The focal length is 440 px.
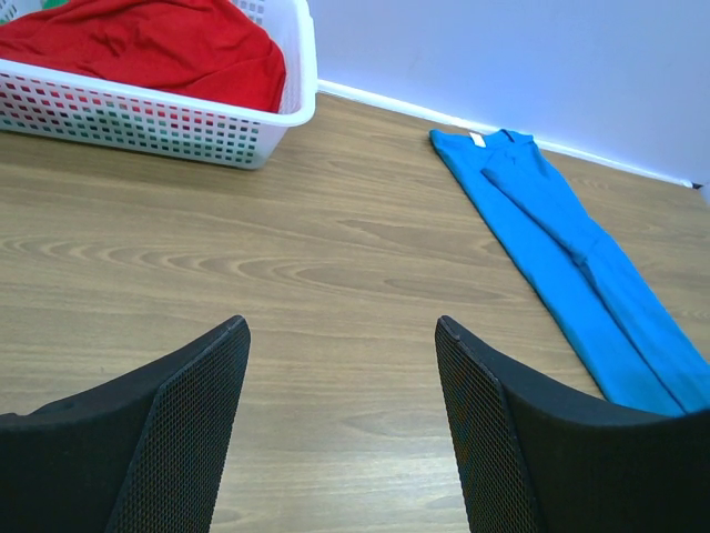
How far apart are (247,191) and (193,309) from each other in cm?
15.4

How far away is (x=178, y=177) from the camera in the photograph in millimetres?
455

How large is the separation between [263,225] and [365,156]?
18.9 cm

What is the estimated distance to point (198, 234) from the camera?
1.392 ft

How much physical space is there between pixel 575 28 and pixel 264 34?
1.381 ft

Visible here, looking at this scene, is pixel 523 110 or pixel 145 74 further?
pixel 523 110

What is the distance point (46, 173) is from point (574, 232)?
0.631 metres

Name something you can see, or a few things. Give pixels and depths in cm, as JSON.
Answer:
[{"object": "basket", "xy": [145, 46], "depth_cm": 46.7}]

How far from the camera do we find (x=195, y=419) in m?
0.102

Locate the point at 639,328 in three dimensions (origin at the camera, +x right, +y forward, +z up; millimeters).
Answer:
(362, 553, -72)

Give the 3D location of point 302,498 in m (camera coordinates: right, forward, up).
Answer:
(-0.042, 0.328, -0.172)

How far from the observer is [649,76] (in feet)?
2.157

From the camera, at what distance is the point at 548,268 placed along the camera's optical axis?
557mm

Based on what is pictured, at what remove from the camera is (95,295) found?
0.361 metres

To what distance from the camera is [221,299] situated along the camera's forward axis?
39.6 cm

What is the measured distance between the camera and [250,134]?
419 mm

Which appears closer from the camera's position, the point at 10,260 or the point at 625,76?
the point at 10,260
